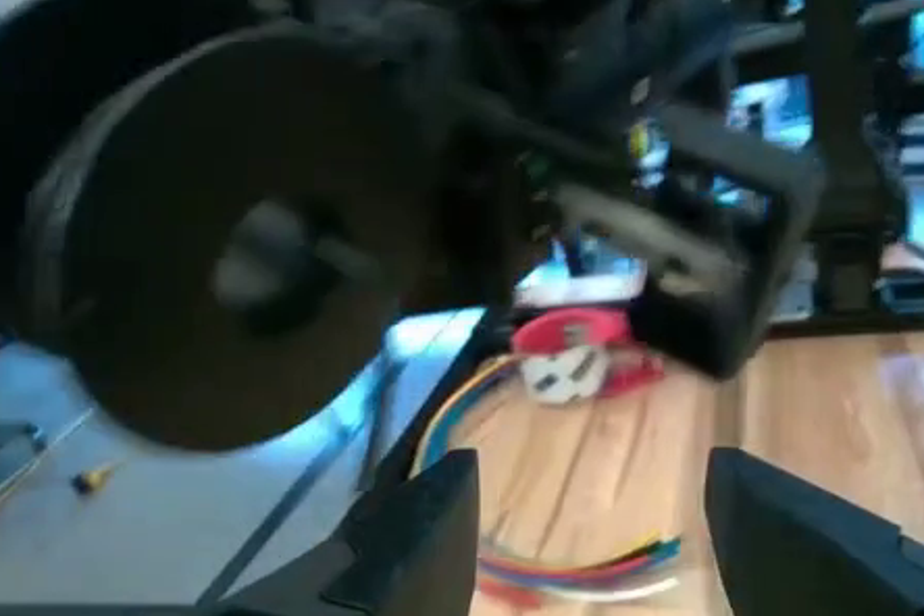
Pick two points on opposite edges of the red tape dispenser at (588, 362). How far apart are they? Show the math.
True size ≈ 8.5 cm
Opposite edges: (571, 309), (599, 394)
Apparent size = √((599 − 571)² + (394 − 309)²) = 89 px
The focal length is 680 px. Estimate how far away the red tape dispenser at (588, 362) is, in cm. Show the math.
Distance = focal length × true size ÷ apparent size = 680 × 8.5 ÷ 89 = 64.9 cm
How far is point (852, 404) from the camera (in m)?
0.517
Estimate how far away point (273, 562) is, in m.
1.855
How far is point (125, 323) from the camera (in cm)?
8.7
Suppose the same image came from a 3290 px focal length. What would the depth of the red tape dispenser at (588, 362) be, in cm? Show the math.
Distance = focal length × true size ÷ apparent size = 3290 × 8.5 ÷ 89 = 314.2 cm
